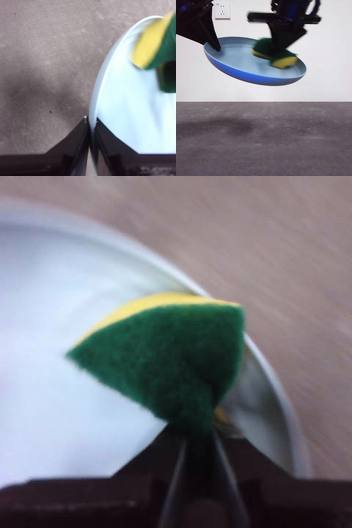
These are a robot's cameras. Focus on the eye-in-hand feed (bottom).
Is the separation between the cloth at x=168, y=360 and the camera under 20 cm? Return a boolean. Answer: True
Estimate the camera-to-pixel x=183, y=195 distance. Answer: 40.1 cm
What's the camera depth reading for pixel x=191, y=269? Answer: 36.1 cm
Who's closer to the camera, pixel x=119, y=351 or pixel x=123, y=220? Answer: Pixel x=119, y=351
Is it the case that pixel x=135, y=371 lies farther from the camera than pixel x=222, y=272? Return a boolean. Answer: False
